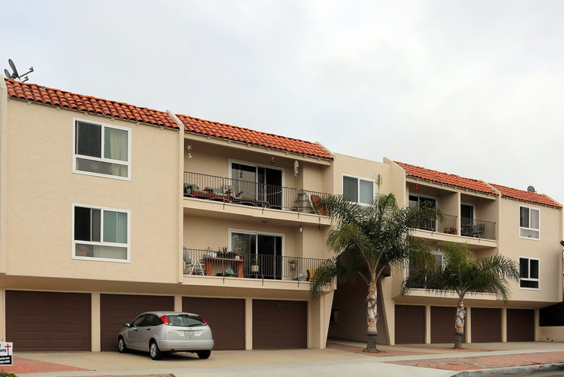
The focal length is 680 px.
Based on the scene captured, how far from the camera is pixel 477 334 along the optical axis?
34.2 meters

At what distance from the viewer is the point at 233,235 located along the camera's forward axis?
25889 mm

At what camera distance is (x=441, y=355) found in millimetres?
22675

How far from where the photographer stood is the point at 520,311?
36.6m

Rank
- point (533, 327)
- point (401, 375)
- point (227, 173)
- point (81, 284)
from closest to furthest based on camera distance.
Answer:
point (401, 375) → point (81, 284) → point (227, 173) → point (533, 327)

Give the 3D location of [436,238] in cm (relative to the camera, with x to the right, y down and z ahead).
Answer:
(687, 224, 3039)

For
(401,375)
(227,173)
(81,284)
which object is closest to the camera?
(401,375)

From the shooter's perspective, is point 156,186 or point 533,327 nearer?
point 156,186

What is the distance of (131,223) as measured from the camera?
21628mm

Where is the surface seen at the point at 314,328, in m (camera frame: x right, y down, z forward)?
(1.27, 5.57, 27.00)

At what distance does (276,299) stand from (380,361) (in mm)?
6952

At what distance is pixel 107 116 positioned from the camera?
21.4 m

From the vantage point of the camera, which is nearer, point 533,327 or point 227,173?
point 227,173

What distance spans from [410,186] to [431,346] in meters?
7.13

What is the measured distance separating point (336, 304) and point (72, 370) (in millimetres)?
17903

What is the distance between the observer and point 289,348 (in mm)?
26458

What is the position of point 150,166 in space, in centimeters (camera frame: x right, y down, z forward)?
(-433, -73, 2225)

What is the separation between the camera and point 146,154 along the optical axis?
874 inches

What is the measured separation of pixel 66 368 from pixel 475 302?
23014 millimetres

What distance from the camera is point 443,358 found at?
21201 mm

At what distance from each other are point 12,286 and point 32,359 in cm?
301

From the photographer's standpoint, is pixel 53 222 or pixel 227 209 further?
pixel 227 209

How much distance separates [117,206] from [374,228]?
9.07m
